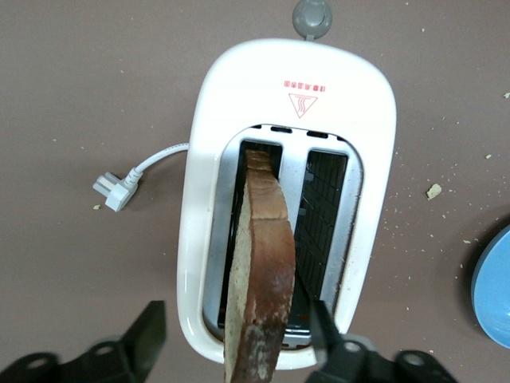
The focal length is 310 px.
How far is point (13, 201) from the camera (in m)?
0.337
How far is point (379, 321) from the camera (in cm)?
40.3
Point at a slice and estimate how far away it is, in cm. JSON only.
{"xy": [260, 282], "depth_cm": 12.2}
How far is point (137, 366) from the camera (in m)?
0.120
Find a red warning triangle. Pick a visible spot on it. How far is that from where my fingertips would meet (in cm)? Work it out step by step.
Where the fingertips would meet: at (238, 311), depth ≈ 16.4 cm
Red warning triangle: at (301, 101), depth ≈ 17.6 cm
Forward = object depth - fingertip depth = 17.6 - 16.4 = 1.2 cm
Right of the fingertips ≈ 3.5 cm
Down from the fingertips ≈ -11.5 cm
Total distance = √(forward² + right² + down²) = √(1.2² + 3.5² + (-11.5)²) = 12.1 cm
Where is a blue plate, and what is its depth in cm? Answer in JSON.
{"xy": [491, 278], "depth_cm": 39.1}
